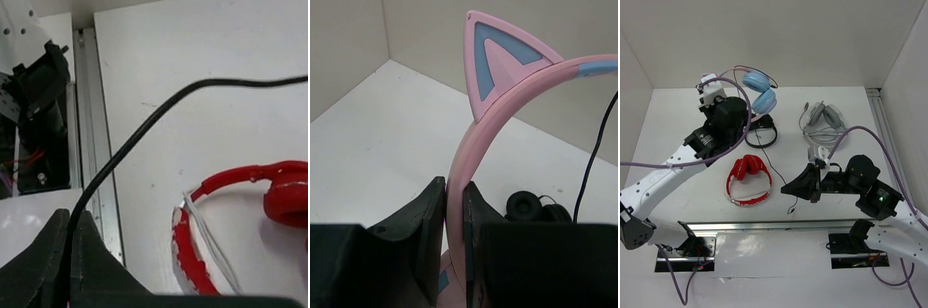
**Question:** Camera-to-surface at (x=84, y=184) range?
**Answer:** 21.2 in

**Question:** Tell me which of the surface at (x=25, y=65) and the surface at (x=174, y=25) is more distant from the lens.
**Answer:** The surface at (x=174, y=25)

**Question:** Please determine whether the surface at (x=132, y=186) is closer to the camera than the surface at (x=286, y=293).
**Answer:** No

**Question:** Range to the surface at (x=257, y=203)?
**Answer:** 19.7 in

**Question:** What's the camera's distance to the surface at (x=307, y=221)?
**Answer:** 17.7 in

